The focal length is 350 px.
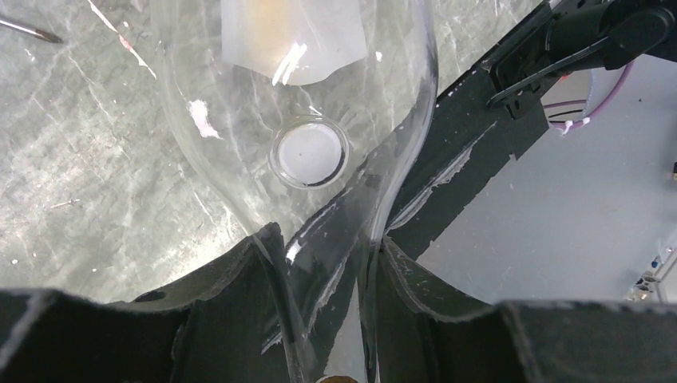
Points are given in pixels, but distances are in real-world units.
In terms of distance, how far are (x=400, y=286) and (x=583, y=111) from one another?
0.489 m

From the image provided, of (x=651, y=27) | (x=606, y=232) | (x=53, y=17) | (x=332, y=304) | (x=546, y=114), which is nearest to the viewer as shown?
(x=332, y=304)

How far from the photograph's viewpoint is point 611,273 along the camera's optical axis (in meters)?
0.545

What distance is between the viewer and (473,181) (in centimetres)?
38.1

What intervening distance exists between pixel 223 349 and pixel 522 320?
0.226 feet

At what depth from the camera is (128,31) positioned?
231 millimetres

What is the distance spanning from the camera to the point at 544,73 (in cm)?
38.0

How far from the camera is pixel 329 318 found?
86 millimetres

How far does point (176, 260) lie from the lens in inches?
10.59

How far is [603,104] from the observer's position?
459 millimetres

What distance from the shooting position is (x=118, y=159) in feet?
0.792

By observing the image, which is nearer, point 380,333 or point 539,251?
point 380,333

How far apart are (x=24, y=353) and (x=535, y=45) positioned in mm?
461

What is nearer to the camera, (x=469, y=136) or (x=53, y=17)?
(x=53, y=17)

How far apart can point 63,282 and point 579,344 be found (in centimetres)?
30.4

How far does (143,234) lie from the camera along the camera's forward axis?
25.6 cm

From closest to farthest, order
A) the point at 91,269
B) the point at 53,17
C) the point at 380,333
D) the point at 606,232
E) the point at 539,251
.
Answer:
the point at 380,333
the point at 53,17
the point at 91,269
the point at 539,251
the point at 606,232

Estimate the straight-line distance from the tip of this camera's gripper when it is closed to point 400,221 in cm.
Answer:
21.2

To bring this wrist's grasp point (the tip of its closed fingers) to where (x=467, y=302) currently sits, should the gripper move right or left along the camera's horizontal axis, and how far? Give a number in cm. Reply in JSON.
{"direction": "right", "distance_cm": 3.3}

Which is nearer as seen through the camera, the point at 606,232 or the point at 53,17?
the point at 53,17

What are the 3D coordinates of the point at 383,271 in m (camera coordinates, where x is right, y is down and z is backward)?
(0.014, 0.023, -0.103)

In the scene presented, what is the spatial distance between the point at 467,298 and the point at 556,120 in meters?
0.441

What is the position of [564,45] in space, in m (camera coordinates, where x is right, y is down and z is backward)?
(0.240, -0.158, -0.362)

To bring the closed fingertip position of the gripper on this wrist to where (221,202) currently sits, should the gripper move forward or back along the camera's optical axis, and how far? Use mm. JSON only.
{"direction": "forward", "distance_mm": 127}

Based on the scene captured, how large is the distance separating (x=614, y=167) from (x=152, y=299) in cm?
61.7

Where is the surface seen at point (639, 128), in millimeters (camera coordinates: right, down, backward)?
(449, -98, -507)

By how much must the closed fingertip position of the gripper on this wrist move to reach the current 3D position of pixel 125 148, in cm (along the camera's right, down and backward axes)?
(-14.4, -5.0, -9.3)
